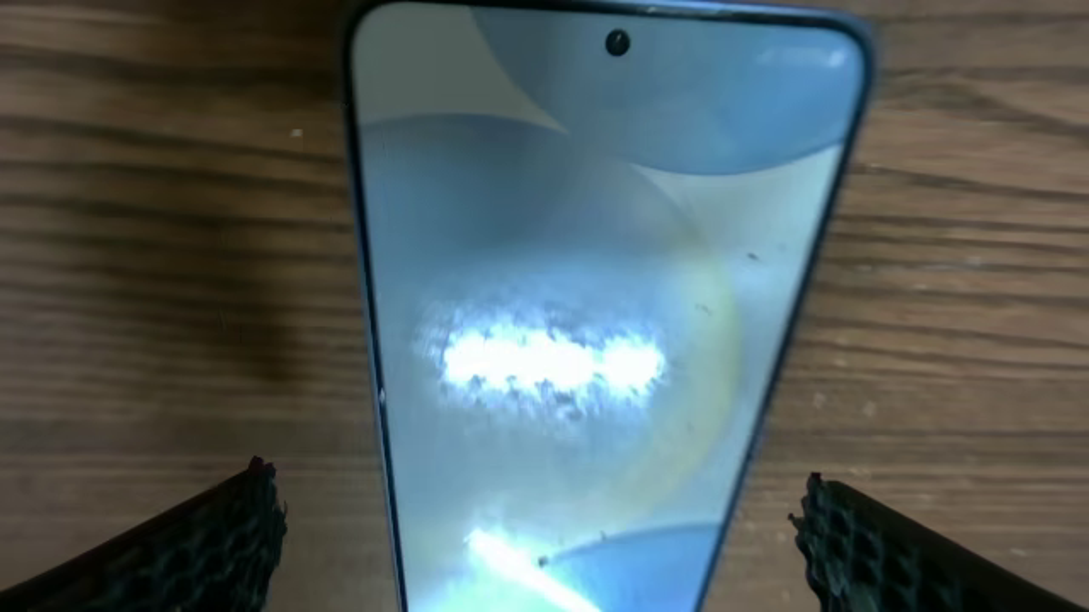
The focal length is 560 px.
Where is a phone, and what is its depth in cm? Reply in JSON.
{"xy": [599, 143], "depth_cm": 8.9}
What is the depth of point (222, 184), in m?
0.089
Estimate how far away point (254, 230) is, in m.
0.093
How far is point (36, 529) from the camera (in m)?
0.125
